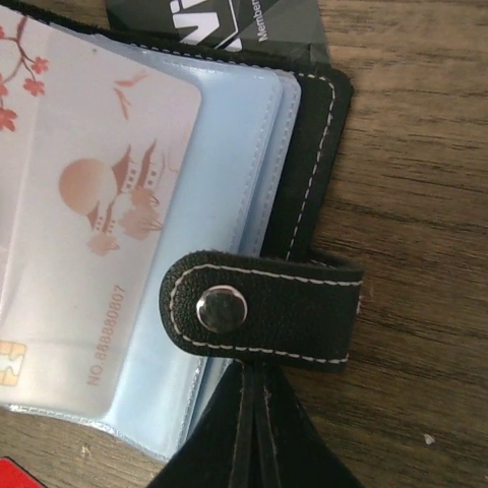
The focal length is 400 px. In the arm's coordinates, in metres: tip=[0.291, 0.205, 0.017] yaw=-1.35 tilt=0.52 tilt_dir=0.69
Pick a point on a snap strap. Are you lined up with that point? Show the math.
Snap strap: at (229, 305)
Going straight down, the gripper lands at: (257, 381)
Error right in the image ≈ 0.001 m
Error up in the image ≈ 0.022 m
Image right, in the arm's axes = (cos(yaw), sin(yaw)) = (cos(-1.35), sin(-1.35)) = (0.219, -0.976)
Image up, in the arm's axes = (-sin(yaw), cos(yaw)) = (0.976, 0.219)
Move = error right × image right + error up × image up = 0.001 × (0.219, -0.976) + 0.022 × (0.976, 0.219) = (0.022, 0.004) m
New position = tip + move = (0.291, 0.205) + (0.022, 0.004) = (0.313, 0.209) m
Distance to move = √(0.022² + 0.004²) = 0.022 m
Lined up (within 0.02 m)? 0.022 ≥ 0.02, so no
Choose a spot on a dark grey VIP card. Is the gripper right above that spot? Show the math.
Dark grey VIP card: at (285, 27)
Going straight down, the gripper lands at: (257, 381)
Error right in the image ≈ 0.007 m
Error up in the image ≈ 0.088 m
Image right, in the arm's axes = (cos(yaw), sin(yaw)) = (cos(-1.35), sin(-1.35)) = (0.219, -0.976)
Image up, in the arm's axes = (-sin(yaw), cos(yaw)) = (0.976, 0.219)
Move = error right × image right + error up × image up = 0.007 × (0.219, -0.976) + 0.088 × (0.976, 0.219) = (0.087, 0.012) m
New position = tip + move = (0.291, 0.205) + (0.087, 0.012) = (0.378, 0.217) m
Distance to move = √(0.087² + 0.012²) = 0.088 m
Lined up (within 0.02 m)? 0.088 ≥ 0.02, so no
